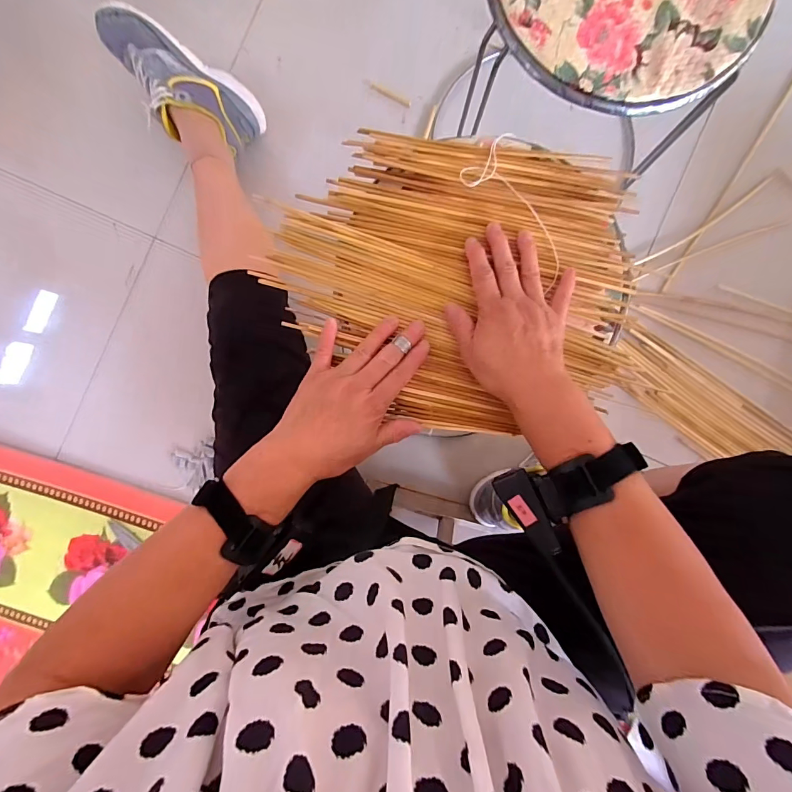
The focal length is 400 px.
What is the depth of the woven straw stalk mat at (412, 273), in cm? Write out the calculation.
Edge pixels: (260, 280), (630, 280)
Actual size ≈ 35.7 cm
Apparent size = 630 - 260 = 370 px
Depth = focal length * actual size / apparent size = 400 * 35.7 / 370 = 38.6 cm
